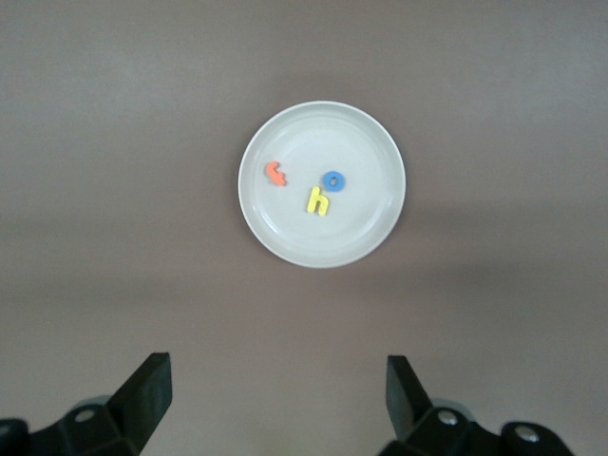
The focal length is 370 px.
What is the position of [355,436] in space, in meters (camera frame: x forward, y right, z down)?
(0.552, 0.075, 0.313)

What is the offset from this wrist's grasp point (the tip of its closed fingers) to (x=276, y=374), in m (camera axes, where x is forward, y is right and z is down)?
(0.364, -0.032, 0.149)

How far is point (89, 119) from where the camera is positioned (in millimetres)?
442

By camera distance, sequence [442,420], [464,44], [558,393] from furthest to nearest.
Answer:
[558,393]
[464,44]
[442,420]

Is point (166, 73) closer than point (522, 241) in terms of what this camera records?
Yes

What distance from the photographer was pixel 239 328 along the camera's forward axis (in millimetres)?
510

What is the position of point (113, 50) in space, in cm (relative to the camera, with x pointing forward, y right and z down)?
(42.3, -22.4, -20.8)

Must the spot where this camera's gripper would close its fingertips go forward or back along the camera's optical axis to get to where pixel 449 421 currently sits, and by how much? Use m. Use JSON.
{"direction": "back", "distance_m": 0.063}

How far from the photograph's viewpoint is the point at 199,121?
44.2 centimetres

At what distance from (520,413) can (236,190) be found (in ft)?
1.712

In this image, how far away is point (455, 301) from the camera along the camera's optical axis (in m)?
0.496

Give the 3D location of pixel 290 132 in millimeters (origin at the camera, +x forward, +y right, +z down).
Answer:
(436, -19, -115)

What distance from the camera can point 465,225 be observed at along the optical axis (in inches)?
18.53

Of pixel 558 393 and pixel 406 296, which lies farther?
pixel 558 393

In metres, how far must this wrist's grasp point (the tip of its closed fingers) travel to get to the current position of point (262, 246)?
0.322

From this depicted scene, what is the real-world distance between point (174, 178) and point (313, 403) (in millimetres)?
374

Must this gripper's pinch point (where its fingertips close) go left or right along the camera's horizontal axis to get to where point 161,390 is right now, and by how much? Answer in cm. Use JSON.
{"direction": "left", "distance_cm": 4.5}

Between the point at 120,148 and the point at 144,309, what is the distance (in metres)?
0.217

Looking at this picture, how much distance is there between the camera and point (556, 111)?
436 millimetres

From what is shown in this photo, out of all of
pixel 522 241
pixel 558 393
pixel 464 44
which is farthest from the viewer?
pixel 558 393

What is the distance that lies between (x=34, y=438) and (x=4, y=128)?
48.6cm

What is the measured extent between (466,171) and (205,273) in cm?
36.0

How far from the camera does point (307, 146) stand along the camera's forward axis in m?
0.443

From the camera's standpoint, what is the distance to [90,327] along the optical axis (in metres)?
0.513

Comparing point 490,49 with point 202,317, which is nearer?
point 490,49

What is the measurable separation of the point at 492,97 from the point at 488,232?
0.166m

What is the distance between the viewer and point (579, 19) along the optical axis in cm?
41.1
